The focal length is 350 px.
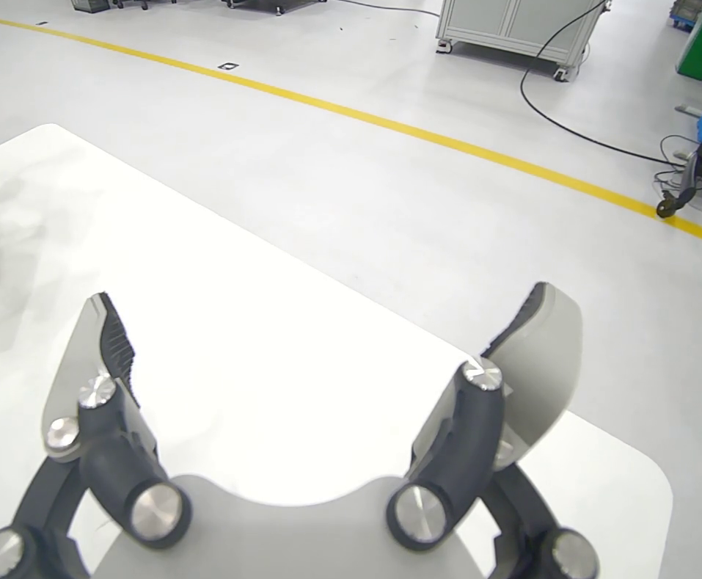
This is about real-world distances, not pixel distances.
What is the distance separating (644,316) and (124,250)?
1478 mm

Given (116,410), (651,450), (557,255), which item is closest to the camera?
(116,410)

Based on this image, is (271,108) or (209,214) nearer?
(209,214)

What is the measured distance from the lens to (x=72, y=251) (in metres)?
0.396

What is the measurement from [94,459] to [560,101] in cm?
275.9

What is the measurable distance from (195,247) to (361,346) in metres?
0.236

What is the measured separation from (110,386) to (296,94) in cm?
221.6

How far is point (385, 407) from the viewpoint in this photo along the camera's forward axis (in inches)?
12.76

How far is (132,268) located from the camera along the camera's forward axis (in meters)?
0.389

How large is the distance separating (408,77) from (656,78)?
1.983m

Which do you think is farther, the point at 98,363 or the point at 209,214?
the point at 209,214

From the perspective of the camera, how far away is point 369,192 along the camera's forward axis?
1.475m

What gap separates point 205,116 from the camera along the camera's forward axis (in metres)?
1.730

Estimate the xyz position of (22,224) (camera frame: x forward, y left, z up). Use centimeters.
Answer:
(41.1, 44.5, 8.6)

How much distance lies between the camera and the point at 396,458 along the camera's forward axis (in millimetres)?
301

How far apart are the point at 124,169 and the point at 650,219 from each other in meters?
1.900

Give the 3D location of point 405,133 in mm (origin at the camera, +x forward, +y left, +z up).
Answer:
(1783, -281, 804)

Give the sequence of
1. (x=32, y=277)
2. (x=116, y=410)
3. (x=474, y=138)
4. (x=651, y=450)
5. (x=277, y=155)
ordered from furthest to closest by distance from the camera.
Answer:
(x=474, y=138), (x=277, y=155), (x=651, y=450), (x=32, y=277), (x=116, y=410)

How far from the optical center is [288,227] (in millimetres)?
1314

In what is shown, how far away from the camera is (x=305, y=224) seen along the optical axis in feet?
4.368

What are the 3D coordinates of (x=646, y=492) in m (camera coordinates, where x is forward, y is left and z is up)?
(0.301, -0.245, -0.167)

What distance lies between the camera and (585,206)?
1.528 m

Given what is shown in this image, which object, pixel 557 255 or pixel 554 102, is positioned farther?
pixel 554 102
